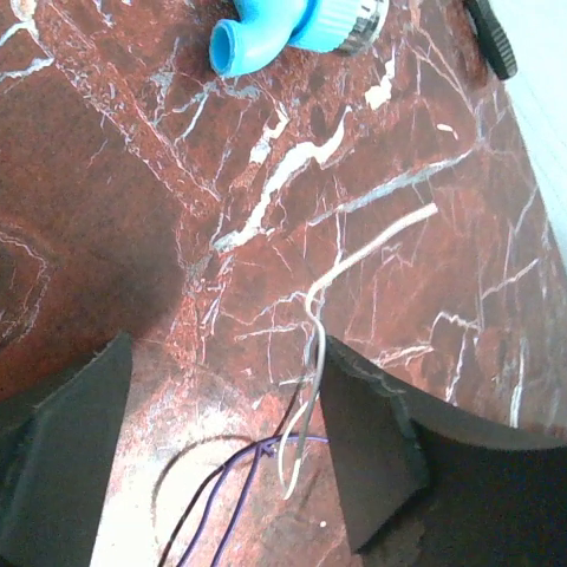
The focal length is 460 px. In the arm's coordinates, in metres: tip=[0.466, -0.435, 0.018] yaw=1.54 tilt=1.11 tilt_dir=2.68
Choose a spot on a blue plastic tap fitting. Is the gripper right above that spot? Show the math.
Blue plastic tap fitting: pixel (274, 24)
Where the gripper would land: (171, 338)
Offset right in the picture ≈ 0.032 m
Offset up in the picture ≈ 0.122 m
Picture right, in the arm's axes = (cos(yaw), sin(yaw)) = (cos(1.54), sin(1.54)) = (0.031, 1.000)
Picture up, in the arm's axes = (-sin(yaw), cos(yaw)) = (-1.000, 0.031)
Move = offset right × picture right + offset up × picture up = 0.032 × (0.031, 1.000) + 0.122 × (-1.000, 0.031) = (-0.121, 0.036) m
Target = tip + move = (0.466, -0.435) + (-0.121, 0.036) = (0.345, -0.399) m
Length of the move = √((-0.121)² + 0.036²) = 0.126 m
Lined up (within 0.02 m)? 0.126 ≥ 0.02, so no
